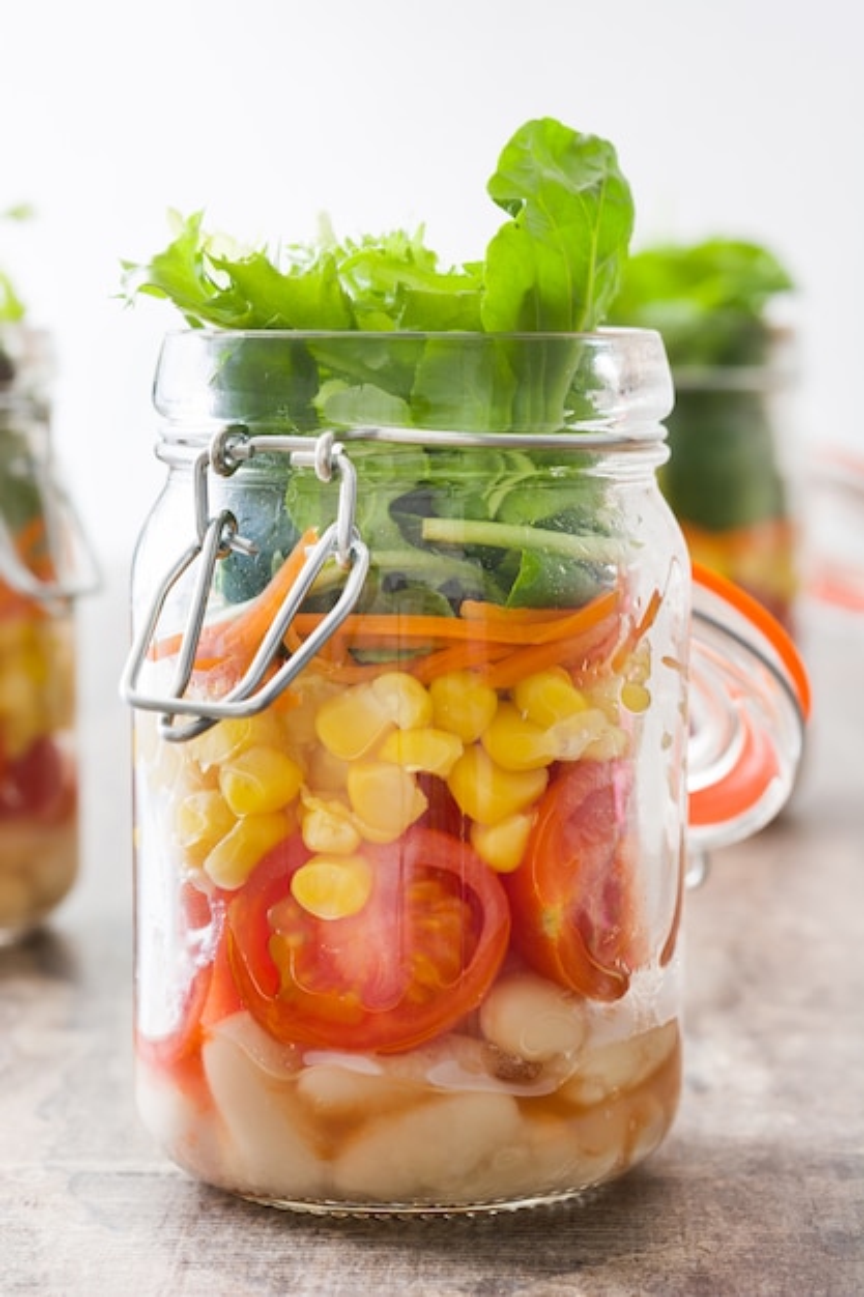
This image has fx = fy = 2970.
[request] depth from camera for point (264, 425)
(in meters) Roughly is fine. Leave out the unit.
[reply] 0.45
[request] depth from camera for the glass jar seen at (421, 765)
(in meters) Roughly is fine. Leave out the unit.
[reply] 0.44
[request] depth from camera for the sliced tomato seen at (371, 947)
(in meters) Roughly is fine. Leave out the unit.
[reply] 0.45
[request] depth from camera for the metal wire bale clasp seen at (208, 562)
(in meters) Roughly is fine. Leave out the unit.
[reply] 0.44
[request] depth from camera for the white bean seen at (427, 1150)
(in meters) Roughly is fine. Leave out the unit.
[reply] 0.45
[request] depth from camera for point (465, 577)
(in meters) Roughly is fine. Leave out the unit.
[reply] 0.44
